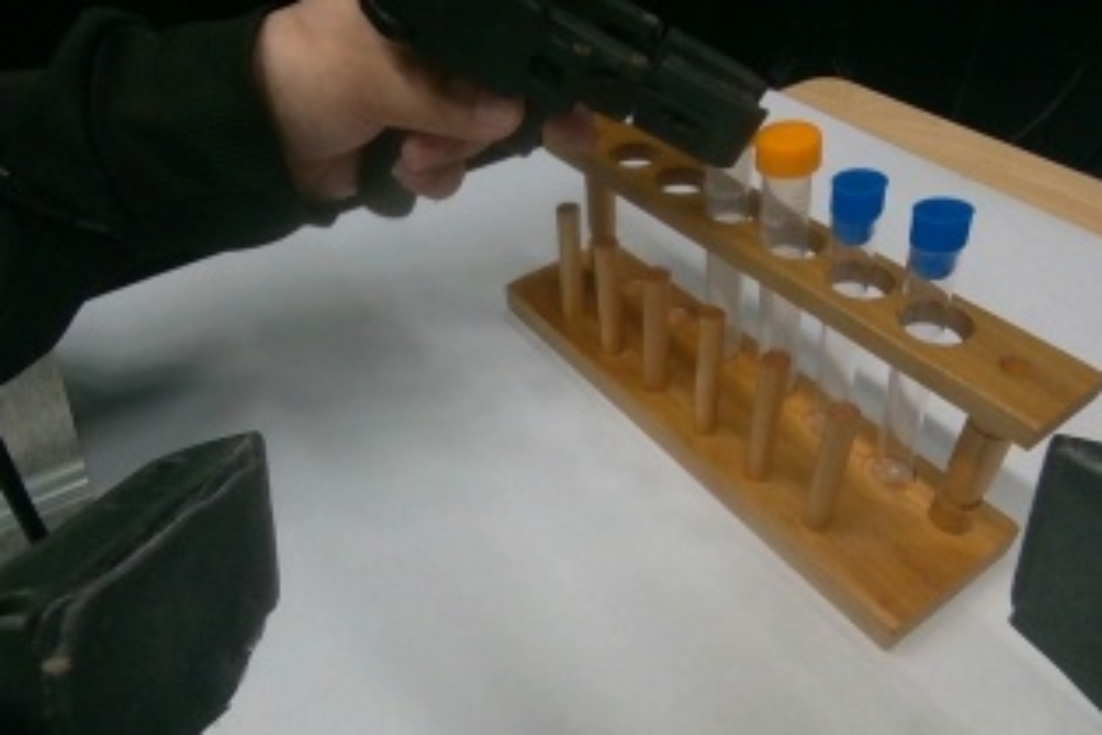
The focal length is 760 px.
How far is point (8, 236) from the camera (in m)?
0.263
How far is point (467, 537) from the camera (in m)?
0.295
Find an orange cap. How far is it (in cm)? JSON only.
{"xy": [792, 141], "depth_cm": 24.3}
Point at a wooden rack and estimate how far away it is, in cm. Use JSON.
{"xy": [890, 547], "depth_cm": 26.2}
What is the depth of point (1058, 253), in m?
0.402
